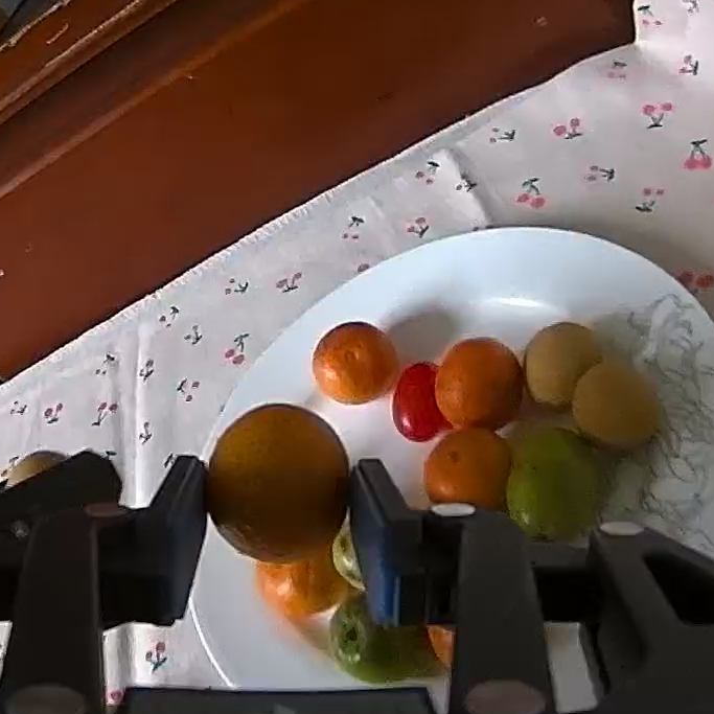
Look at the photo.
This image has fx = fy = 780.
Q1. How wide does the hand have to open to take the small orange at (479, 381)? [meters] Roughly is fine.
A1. 0.03

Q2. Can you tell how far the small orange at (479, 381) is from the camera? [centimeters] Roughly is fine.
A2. 24

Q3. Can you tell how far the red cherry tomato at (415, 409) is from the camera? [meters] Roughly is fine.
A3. 0.27

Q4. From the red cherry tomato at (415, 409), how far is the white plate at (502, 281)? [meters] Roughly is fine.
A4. 0.06

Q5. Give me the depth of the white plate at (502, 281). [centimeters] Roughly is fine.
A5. 29

